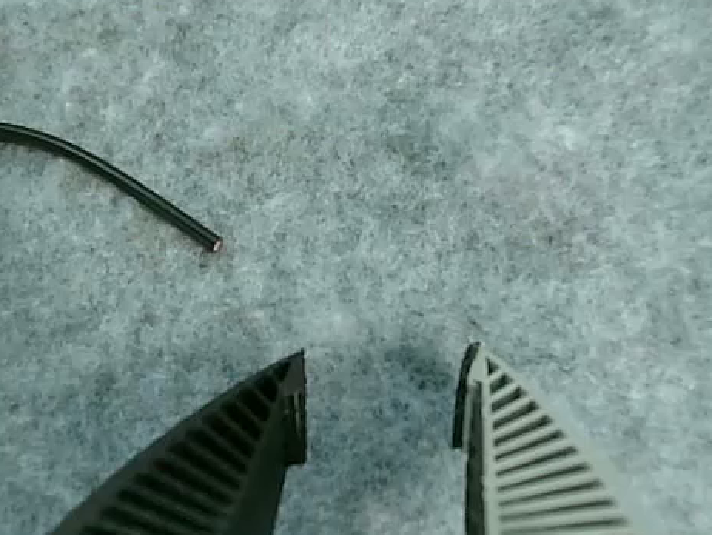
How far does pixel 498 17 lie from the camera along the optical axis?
134 millimetres

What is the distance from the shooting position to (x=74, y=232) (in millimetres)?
142

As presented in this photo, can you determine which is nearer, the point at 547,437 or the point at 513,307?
the point at 547,437

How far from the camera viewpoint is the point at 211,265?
0.14m

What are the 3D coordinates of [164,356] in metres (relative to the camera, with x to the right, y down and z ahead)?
(-0.038, 0.018, 0.137)

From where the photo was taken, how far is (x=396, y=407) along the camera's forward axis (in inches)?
5.14

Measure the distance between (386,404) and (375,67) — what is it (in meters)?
0.07

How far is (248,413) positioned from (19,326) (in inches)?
2.53

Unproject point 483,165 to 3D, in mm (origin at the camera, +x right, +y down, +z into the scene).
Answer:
(24, -19, 132)

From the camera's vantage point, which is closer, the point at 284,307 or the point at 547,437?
the point at 547,437

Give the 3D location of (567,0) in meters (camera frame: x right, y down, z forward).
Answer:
(0.039, -0.050, 0.132)

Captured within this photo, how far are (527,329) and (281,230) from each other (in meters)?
0.05

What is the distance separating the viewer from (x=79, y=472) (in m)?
0.14

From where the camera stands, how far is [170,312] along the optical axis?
5.42 inches

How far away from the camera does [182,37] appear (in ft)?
0.46

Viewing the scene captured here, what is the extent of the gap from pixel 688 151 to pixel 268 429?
0.09m

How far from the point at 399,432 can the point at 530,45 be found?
7.6cm

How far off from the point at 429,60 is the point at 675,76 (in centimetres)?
4.4

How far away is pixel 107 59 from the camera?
0.14m

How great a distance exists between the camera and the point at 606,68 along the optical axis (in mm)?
130
